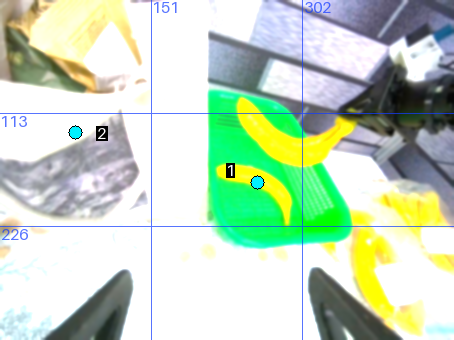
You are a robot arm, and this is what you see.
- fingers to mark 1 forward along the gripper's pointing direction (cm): 31.0
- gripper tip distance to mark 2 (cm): 12.1
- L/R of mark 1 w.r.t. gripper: right
